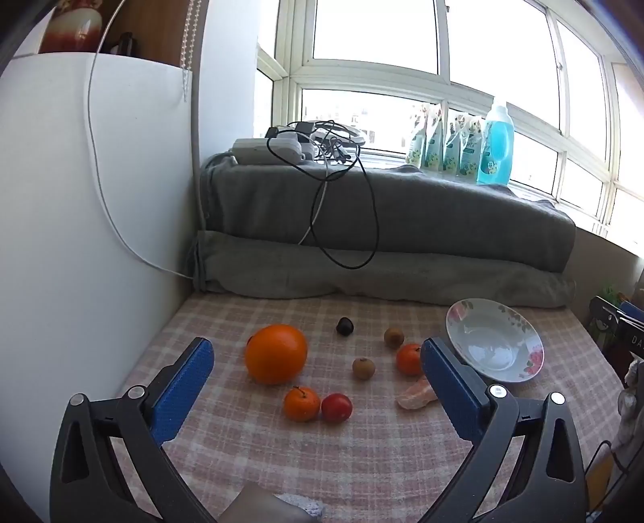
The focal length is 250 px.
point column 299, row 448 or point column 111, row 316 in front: Point column 299, row 448.
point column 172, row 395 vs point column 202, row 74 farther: Point column 202, row 74.
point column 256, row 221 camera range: 42 cm.
